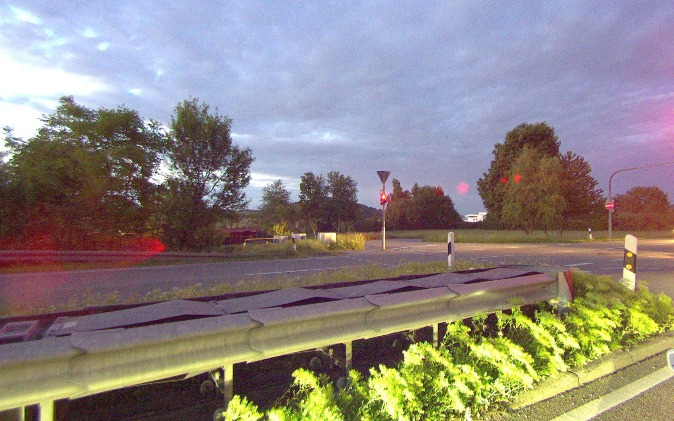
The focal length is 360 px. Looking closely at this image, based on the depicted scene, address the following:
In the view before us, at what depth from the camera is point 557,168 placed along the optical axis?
32453mm

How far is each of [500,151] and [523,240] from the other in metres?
16.9

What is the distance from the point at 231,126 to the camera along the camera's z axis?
1708cm

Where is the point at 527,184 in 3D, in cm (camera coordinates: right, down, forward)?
(1786, -236, 3374)

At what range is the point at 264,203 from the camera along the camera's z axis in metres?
71.9

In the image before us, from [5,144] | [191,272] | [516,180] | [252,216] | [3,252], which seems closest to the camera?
[191,272]

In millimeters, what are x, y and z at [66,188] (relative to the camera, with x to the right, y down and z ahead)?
(-11541, -914, 15427)

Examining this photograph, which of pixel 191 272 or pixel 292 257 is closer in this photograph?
pixel 191 272

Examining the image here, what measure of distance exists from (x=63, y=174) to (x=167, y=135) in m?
4.52

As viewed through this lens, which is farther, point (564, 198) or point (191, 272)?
point (564, 198)

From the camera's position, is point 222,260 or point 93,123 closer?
point 222,260

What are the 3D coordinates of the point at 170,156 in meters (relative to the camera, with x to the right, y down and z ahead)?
(-7.00, -2.17, 15.17)

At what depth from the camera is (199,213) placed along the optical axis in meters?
17.4

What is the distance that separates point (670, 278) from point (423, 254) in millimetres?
9653

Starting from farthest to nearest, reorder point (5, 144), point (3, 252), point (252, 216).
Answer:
point (252, 216) > point (5, 144) > point (3, 252)

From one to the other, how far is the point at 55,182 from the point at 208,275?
1163 centimetres

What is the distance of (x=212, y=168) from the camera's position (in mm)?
18092

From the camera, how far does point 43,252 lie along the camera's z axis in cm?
1406

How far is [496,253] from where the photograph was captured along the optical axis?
17.3 metres

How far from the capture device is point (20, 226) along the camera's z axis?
1407cm

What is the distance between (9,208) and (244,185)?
917cm

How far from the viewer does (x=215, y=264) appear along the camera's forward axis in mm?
13023

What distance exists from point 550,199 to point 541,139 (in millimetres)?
10534
